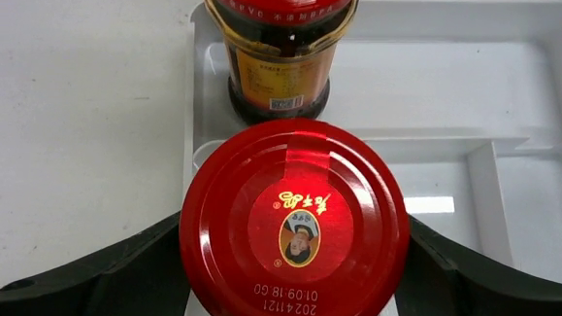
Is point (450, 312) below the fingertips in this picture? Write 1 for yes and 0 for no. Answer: 1
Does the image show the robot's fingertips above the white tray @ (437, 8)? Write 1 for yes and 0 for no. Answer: 0
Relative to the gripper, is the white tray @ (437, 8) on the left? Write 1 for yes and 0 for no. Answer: 0
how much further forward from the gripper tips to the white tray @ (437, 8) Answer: 6.5 inches
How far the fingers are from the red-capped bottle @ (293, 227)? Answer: 1.9 inches
